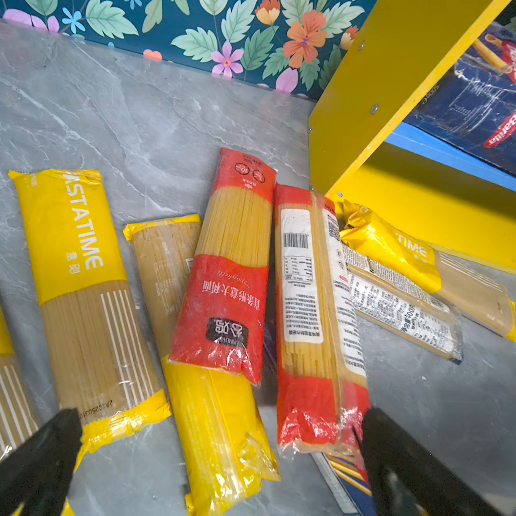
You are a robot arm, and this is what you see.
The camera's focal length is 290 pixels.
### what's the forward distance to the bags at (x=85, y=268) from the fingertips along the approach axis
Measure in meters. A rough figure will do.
0.18

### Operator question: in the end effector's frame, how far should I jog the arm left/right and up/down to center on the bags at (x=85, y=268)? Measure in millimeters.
127 left and 41 down

